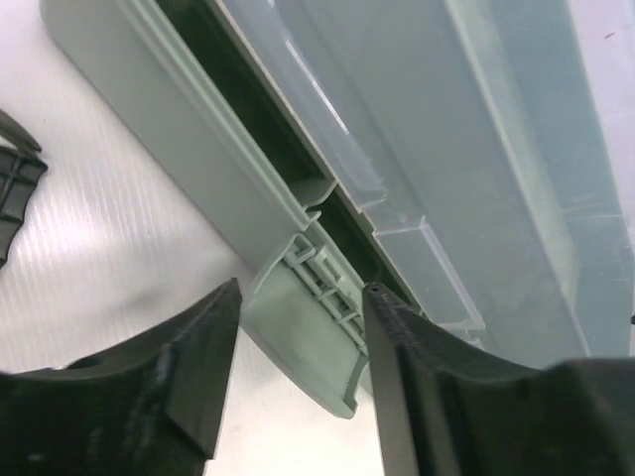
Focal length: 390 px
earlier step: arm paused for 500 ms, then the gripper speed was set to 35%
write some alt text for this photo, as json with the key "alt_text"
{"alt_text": "black gripper fingers around the latch of a grey-green plastic box with a clear lid"}
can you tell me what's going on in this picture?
two black gripper fingers are either side of a flared flap on a grey-green plastic box with a clear cover, on a pale surface.
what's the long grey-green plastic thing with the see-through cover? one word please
box
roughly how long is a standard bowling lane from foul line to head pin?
about 18 metres (60 feet)
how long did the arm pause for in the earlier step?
500 ms
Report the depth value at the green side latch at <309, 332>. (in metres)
Estimated at 0.196m.
